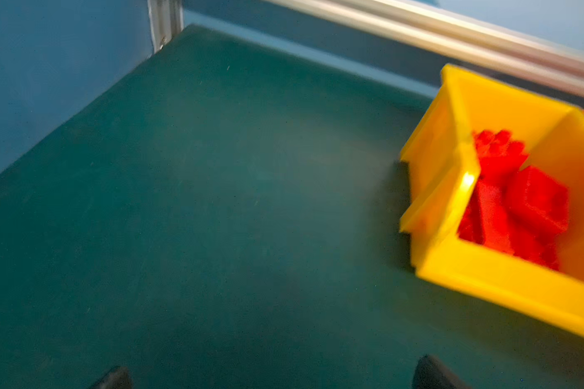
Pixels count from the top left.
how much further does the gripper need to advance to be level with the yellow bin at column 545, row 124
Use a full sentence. Only counting the approach direction, the yellow bin at column 545, row 124 is forward of the fingertip plane by 7.4 in.
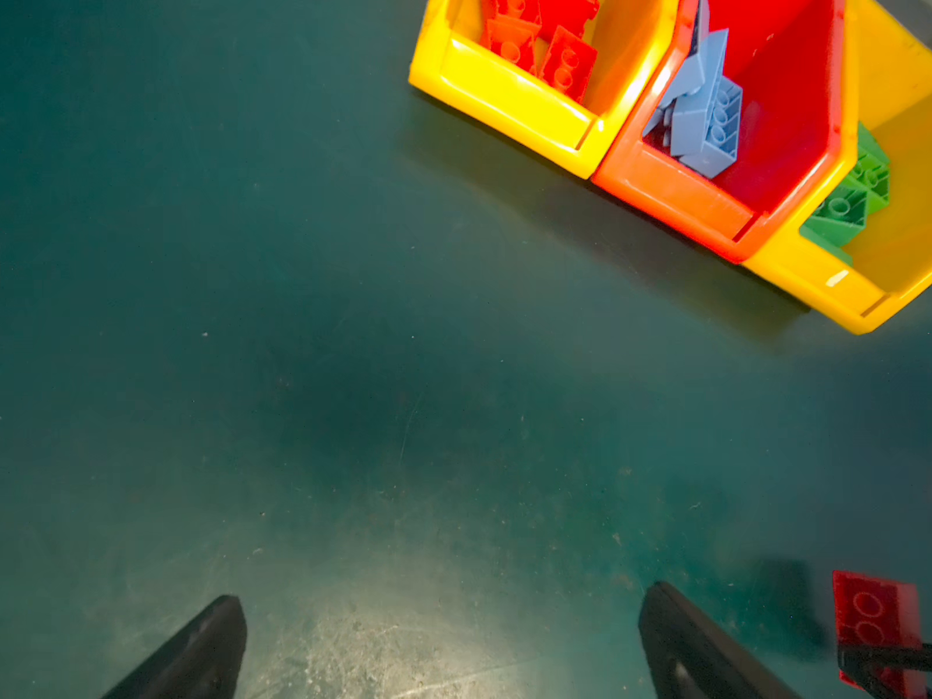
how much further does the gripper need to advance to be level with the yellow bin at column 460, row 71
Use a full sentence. Only counting the approach direction, the yellow bin at column 460, row 71 is forward of the fingertip plane by 7.7 in.
